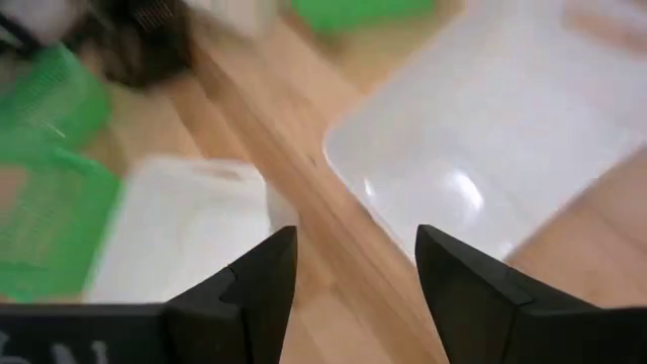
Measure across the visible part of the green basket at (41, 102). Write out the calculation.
Actual size: about 12.8 cm
Edges: (15, 82), (79, 146)
Size in the image = sqrt((79 - 15)^2 + (146 - 82)^2) = 91 px
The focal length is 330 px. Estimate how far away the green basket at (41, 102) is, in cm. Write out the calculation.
Depth = focal length * actual size / size in the image = 330 * 12.8 / 91 = 46.4 cm
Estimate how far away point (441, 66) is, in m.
0.313
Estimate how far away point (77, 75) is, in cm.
43.2
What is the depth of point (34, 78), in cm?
46.2
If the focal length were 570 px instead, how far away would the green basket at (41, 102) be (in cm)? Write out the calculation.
Depth = focal length * actual size / size in the image = 570 * 12.8 / 91 = 80.2 cm
